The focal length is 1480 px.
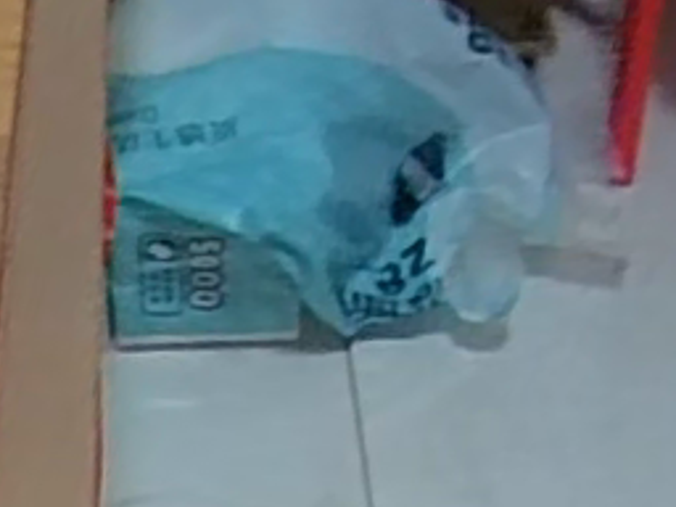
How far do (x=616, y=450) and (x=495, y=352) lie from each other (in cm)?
13.6

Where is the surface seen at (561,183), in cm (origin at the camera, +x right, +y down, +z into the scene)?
(21.3, -6.7, 144.5)

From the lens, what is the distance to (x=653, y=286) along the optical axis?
1406 mm

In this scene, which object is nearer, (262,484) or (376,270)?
(262,484)

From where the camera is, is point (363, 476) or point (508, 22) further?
point (508, 22)

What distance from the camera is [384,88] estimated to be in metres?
1.346

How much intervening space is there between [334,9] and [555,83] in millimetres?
297

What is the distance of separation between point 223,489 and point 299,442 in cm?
7.9

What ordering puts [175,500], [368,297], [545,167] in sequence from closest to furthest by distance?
[175,500]
[368,297]
[545,167]

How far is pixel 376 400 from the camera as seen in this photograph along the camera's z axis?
4.073ft

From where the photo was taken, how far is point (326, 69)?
4.245 ft

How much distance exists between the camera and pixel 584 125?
150.3 cm

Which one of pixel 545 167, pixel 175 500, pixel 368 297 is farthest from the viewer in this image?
pixel 545 167

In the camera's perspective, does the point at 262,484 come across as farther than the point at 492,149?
No

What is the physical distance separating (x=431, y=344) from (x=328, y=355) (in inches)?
3.71

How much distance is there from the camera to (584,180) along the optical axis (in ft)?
4.826

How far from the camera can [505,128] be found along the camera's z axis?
4.751 ft

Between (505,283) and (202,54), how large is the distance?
0.341m

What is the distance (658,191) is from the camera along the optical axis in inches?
58.89

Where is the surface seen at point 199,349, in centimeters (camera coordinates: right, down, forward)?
(-12.2, 8.5, 129.9)

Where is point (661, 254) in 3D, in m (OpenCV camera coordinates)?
(0.306, 0.002, 1.438)

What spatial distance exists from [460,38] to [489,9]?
135 mm

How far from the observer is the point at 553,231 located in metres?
1.404
